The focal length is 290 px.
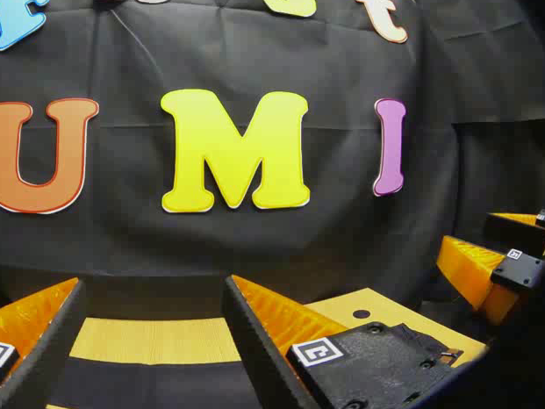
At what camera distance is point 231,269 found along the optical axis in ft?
2.082

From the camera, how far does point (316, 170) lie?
63.7 centimetres

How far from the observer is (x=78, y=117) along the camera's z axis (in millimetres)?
444

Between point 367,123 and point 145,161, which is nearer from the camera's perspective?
point 145,161

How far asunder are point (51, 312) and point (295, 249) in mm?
592

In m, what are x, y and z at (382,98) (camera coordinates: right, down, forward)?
(0.314, -0.285, 0.658)

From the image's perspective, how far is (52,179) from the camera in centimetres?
43.9

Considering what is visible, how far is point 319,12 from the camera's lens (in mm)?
613

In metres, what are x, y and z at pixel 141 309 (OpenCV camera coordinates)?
(-0.280, 0.293, 0.572)

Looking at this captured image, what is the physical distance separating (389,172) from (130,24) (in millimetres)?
745

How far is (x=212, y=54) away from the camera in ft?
1.757

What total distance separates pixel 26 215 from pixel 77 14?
1.899 feet

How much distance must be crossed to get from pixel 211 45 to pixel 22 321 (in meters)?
0.657

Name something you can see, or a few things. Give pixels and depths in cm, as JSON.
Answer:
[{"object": "black cloth wall", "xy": [163, 234], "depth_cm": 56.2}, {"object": "tan table", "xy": [154, 340], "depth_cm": 51.3}]

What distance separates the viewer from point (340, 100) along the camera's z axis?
0.644 m

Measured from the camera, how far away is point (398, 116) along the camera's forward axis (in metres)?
0.663

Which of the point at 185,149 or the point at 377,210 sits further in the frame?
the point at 377,210
